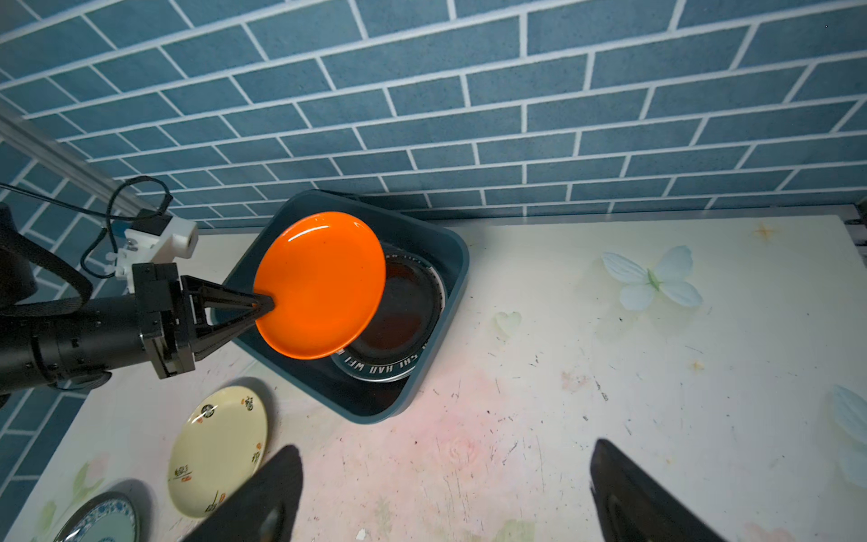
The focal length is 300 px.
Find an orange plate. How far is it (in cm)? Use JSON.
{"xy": [320, 273], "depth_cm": 34.6}
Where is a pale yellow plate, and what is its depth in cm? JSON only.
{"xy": [218, 450], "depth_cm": 42.5}
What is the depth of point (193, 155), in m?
0.489
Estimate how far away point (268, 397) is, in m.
0.446
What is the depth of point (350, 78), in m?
0.345
